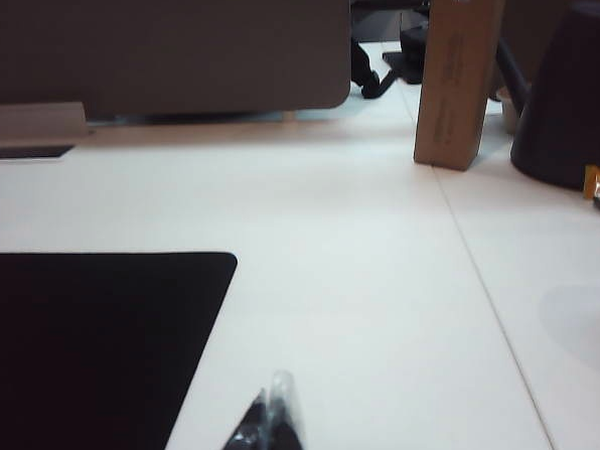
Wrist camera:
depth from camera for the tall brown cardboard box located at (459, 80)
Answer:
50.8 centimeters
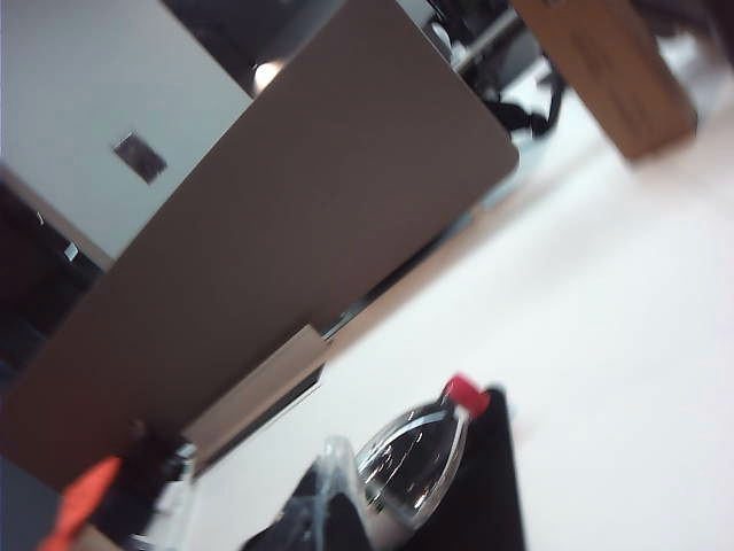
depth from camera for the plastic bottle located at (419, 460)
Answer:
35.7 centimeters
